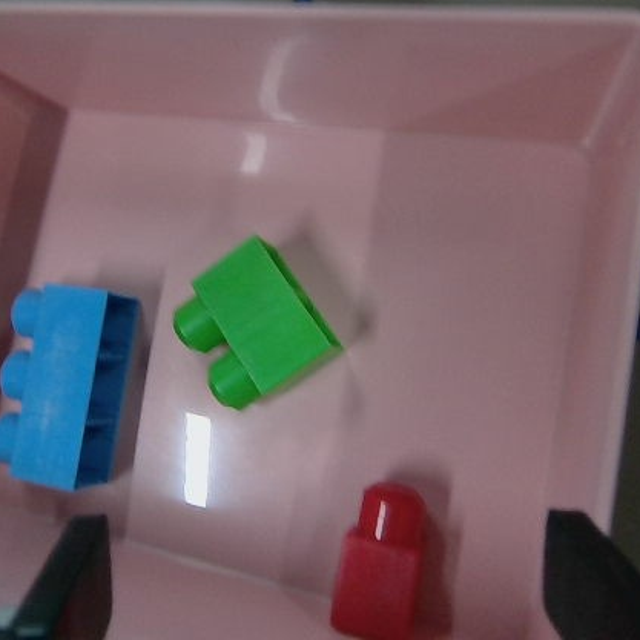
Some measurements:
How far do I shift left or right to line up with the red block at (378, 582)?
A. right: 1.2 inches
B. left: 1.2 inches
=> A
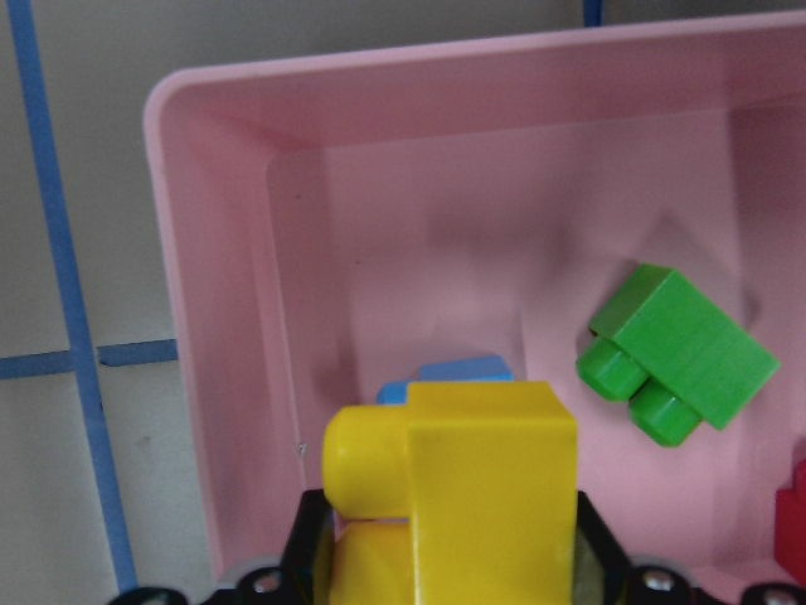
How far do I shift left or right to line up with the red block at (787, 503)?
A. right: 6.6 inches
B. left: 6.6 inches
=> A
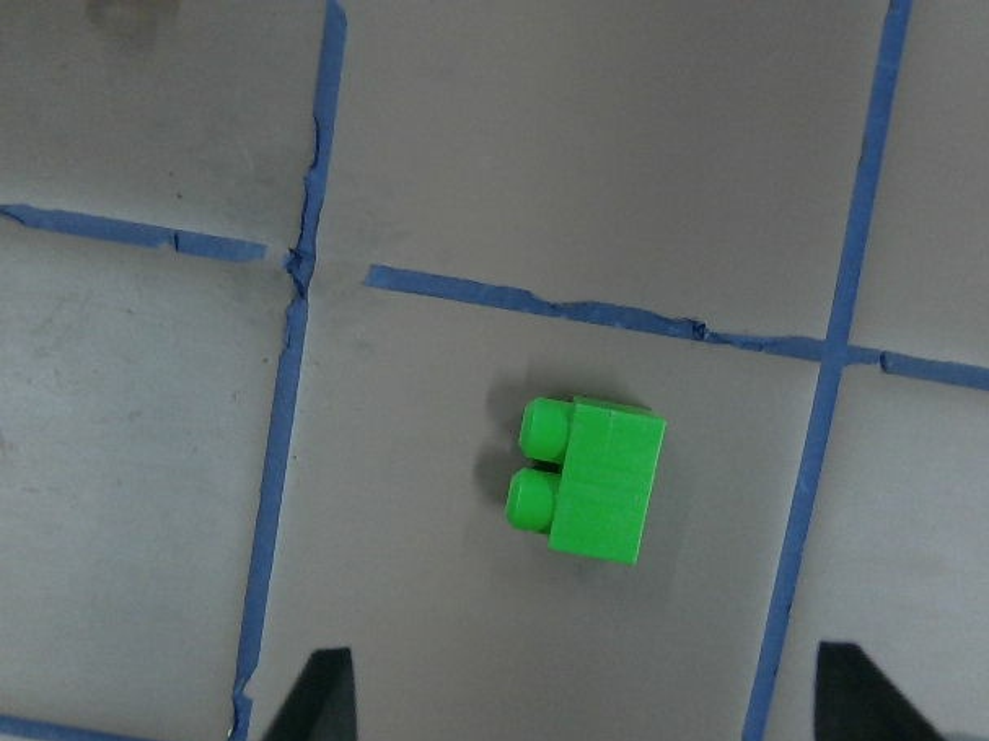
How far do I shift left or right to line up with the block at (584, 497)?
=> Right: 0.5 inches
